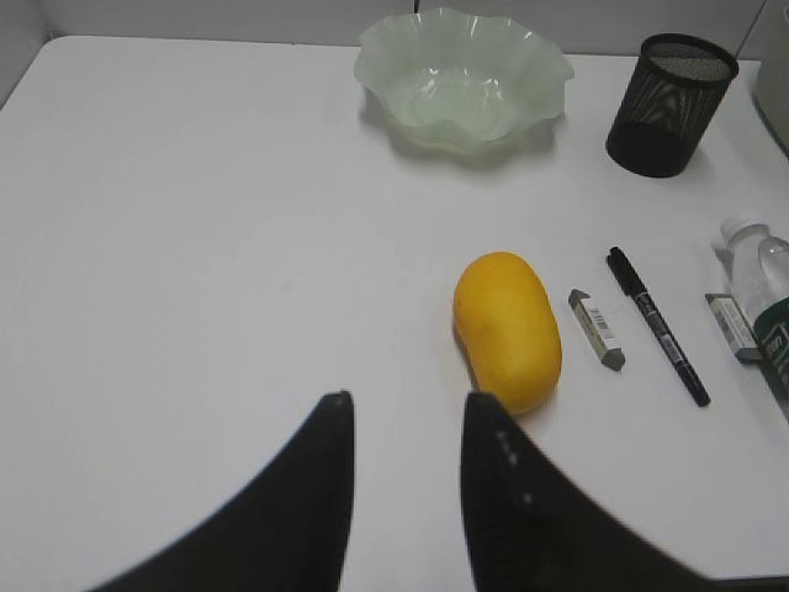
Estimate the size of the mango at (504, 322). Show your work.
True size ≈ 10.9 cm
Endpoints: (481, 256), (535, 407)
Size in the image = √((535 - 481)² + (407 - 256)²) = 160 px
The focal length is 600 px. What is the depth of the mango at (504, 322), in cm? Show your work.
Distance = focal length × true size / size in the image = 600 × 10.9 / 160 = 40.9 cm
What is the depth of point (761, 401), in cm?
41.3
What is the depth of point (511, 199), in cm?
53.1
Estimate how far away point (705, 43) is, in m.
0.549
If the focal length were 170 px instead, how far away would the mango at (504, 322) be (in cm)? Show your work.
Distance = focal length × true size / size in the image = 170 × 10.9 / 160 = 11.6 cm
